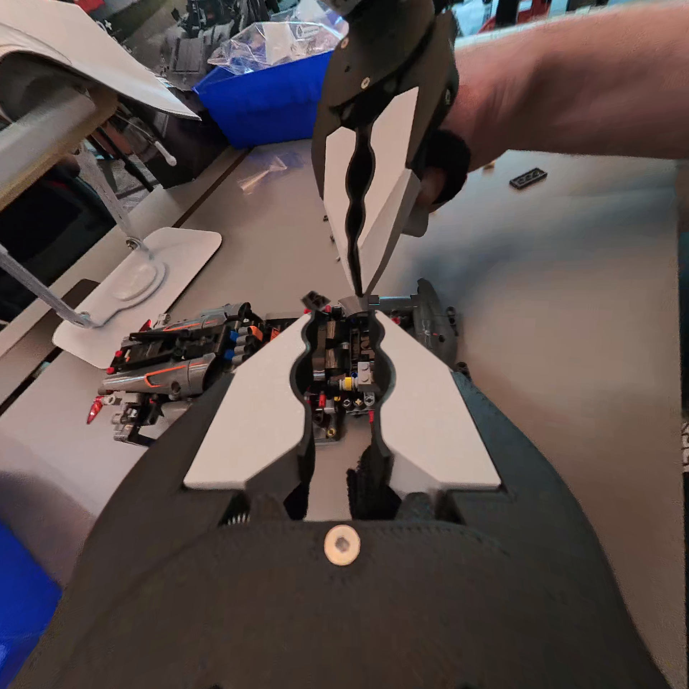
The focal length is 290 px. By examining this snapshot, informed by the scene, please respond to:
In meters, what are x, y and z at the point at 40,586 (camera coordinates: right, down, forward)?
(-0.213, 0.169, 0.202)

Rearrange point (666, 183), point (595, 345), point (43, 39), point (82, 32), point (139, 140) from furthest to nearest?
1. point (139, 140)
2. point (82, 32)
3. point (43, 39)
4. point (666, 183)
5. point (595, 345)

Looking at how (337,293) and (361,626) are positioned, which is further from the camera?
(337,293)

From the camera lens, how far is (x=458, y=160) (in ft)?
0.554

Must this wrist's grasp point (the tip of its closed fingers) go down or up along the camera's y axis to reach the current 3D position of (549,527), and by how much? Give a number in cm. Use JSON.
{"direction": "down", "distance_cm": 5.0}

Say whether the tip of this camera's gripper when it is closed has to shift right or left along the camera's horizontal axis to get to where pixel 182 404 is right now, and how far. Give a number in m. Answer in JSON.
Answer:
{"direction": "left", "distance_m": 0.118}

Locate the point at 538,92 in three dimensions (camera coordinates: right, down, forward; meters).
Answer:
(0.127, -0.165, 0.190)

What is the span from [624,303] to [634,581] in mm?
172

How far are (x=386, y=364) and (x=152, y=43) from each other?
0.651 meters

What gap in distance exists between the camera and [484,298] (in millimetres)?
244

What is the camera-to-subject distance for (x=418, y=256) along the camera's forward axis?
0.289 meters

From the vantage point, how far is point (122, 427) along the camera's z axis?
22.7 cm

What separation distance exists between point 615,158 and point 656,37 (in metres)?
0.142

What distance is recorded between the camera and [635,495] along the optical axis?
15.6 centimetres

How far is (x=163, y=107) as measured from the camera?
331 mm

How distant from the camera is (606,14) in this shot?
0.573 feet

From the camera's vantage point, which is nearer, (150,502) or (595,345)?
(150,502)

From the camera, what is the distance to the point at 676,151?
210mm

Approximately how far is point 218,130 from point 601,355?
693 mm

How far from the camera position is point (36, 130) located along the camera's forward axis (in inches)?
9.89

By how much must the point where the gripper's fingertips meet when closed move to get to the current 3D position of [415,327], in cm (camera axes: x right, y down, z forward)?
(5.0, 0.4, 5.4)

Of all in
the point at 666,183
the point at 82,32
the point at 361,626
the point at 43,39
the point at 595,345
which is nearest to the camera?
the point at 361,626

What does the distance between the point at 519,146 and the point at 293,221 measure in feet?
0.842

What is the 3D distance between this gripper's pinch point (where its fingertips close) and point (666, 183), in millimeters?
325

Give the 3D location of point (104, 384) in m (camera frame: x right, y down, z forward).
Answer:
(-0.185, 0.031, 0.223)

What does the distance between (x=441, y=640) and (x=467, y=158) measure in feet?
0.674

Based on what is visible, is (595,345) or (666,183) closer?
(595,345)
